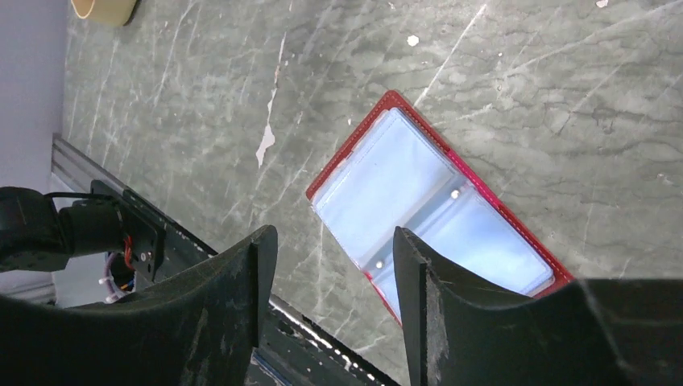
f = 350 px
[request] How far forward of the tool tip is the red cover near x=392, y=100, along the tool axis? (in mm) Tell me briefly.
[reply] Roughly 113mm ahead of the tips.
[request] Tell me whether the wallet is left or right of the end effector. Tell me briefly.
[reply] Pretty sure it's right.
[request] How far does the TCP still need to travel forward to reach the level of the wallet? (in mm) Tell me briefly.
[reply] 65mm in the pointing direction.
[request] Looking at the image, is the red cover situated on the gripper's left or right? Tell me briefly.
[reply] Pretty sure it's right.
